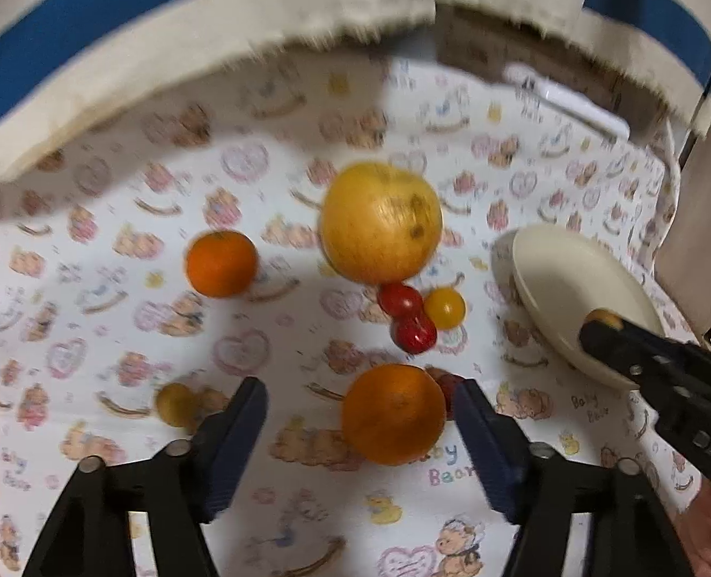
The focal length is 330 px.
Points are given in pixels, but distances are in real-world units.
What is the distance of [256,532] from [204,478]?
8.8 cm

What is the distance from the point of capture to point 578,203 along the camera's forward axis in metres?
0.333

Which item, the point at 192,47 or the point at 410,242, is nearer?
the point at 192,47

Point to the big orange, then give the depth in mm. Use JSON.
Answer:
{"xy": [393, 414], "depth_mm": 135}

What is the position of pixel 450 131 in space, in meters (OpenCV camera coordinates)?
(0.078, -0.130, 0.243)

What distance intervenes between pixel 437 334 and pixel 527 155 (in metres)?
0.209

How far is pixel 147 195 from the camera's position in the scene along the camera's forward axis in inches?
8.64

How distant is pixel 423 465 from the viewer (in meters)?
0.154

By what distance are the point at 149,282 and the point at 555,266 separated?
35.9cm

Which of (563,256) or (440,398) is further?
(563,256)

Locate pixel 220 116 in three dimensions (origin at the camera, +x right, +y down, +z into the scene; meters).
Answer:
(-0.095, -0.122, 0.196)

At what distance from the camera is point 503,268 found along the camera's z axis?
11.00 inches

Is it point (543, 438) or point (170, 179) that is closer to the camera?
point (543, 438)

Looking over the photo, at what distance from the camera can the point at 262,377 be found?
178mm

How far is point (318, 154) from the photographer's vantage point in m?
0.240

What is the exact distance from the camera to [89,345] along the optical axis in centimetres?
16.6

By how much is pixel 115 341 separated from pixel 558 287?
0.360 metres

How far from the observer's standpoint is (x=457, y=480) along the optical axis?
0.489 ft
